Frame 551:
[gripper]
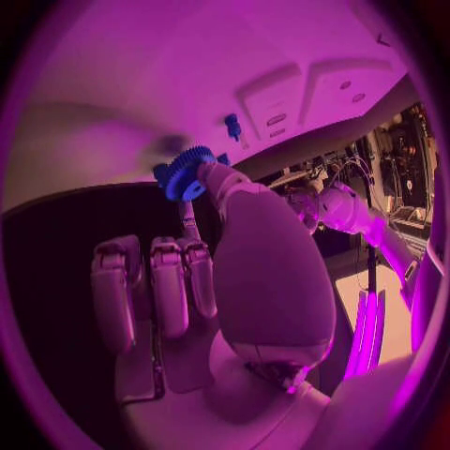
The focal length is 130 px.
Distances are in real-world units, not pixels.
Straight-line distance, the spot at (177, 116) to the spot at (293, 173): 160.9 centimetres.
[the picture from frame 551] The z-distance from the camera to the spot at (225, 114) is 10.6 centimetres.
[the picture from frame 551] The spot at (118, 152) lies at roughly 8.8 centimetres from the camera.
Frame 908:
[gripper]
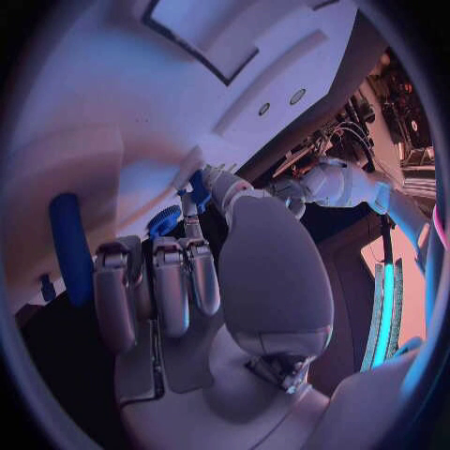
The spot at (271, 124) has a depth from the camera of 13.6 centimetres.
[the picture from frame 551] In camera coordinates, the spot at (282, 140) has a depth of 20.0 centimetres.
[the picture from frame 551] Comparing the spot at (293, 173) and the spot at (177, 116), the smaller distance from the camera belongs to the spot at (177, 116).
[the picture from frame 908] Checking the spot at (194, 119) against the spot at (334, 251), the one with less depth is the spot at (194, 119).
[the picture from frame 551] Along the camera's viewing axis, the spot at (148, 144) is 10.1 centimetres out.
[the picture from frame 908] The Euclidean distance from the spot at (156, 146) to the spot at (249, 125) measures 9.0 centimetres.
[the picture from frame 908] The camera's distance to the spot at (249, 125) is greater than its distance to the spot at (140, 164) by 3.8 centimetres.
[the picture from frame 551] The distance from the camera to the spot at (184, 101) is 7.5 centimetres.
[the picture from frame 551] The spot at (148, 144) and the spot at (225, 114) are 7.8 centimetres apart.
